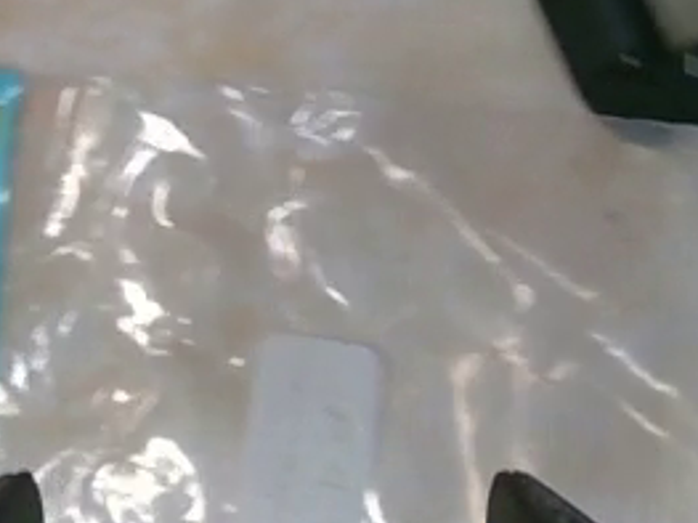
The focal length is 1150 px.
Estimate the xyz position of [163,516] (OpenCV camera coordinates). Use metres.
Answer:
(-0.057, 0.077, 0.342)

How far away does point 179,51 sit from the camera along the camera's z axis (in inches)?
13.67

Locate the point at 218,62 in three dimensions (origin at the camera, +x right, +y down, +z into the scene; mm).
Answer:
(-39, -58, 343)

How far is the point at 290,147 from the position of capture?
1.097ft

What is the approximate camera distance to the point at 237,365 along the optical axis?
337 mm

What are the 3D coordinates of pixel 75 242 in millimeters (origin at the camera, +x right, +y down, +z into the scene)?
(-86, -5, 356)

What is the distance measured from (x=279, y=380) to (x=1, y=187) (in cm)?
11.4

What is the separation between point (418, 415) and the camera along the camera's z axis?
31.8 centimetres

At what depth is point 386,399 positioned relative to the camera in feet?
1.054

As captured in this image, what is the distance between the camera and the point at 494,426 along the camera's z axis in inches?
12.26

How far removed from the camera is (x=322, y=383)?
328 mm

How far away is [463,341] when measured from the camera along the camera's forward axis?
1.033 ft

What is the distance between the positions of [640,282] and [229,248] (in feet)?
0.386

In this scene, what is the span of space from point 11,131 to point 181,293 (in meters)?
0.080

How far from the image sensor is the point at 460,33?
0.319m

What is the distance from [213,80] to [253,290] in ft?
0.209

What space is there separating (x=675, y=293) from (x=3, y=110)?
213 millimetres
